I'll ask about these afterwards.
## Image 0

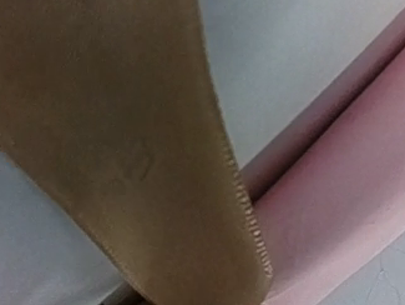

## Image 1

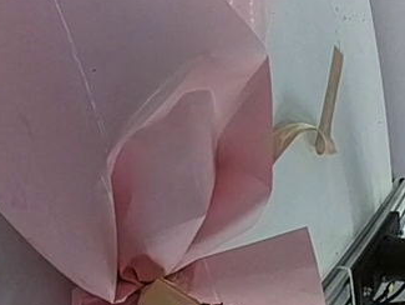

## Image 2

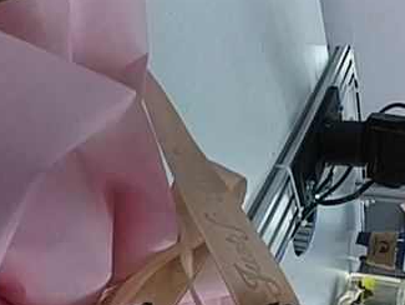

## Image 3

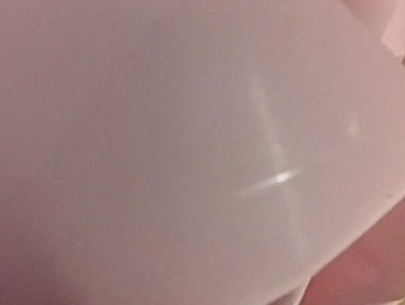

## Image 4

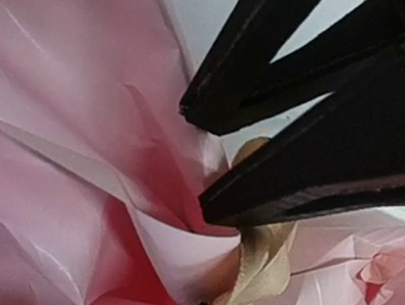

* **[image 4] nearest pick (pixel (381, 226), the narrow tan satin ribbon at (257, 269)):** the narrow tan satin ribbon at (257, 269)
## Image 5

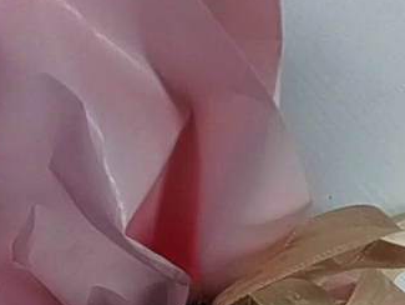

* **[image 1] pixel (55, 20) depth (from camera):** 13.0 cm
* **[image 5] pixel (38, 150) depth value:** 8.2 cm
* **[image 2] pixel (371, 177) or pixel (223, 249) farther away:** pixel (371, 177)
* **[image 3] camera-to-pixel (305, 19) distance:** 2.9 cm
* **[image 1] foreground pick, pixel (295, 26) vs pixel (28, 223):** pixel (28, 223)
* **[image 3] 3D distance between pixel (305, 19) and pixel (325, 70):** 0.5 cm
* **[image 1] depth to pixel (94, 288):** 17.2 cm
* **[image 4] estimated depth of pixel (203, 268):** 9.2 cm
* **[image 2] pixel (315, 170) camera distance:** 53.2 cm
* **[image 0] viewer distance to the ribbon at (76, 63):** 4.4 cm
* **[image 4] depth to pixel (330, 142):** 6.3 cm
